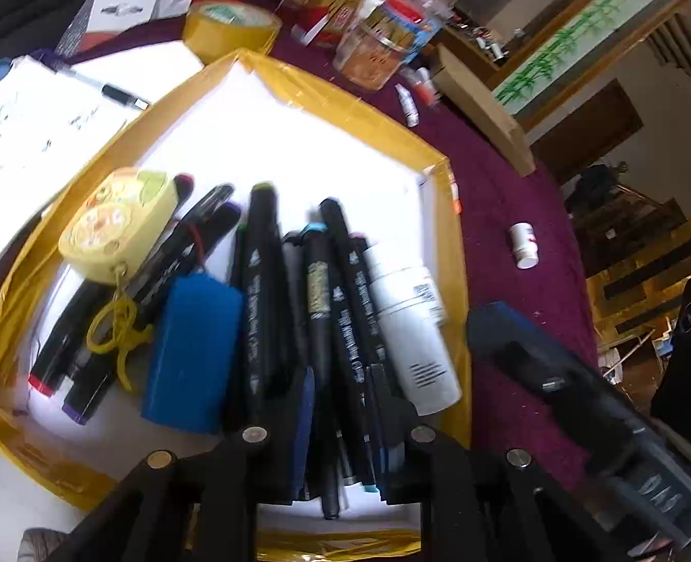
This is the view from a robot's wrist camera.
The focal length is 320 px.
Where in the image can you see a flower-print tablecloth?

I can't spot any flower-print tablecloth.

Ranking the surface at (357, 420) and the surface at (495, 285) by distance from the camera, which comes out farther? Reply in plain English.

The surface at (495, 285) sits farther back.

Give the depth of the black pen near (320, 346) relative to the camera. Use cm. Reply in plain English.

Estimated at 14.1 cm.

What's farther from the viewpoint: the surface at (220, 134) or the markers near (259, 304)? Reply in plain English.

The surface at (220, 134) is the farther one.

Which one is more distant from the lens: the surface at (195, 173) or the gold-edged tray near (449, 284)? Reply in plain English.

The gold-edged tray near (449, 284) is further away.

